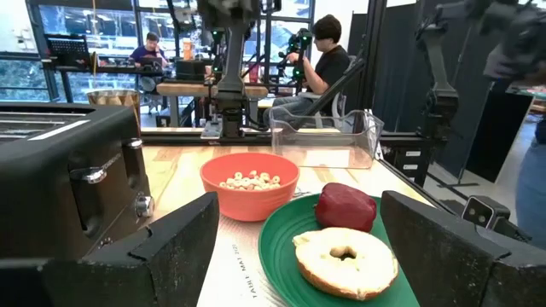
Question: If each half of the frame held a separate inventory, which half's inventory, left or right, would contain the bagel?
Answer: Right.

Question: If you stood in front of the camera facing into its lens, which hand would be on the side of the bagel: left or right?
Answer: Left.

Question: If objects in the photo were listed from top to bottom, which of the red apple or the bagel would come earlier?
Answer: The red apple.

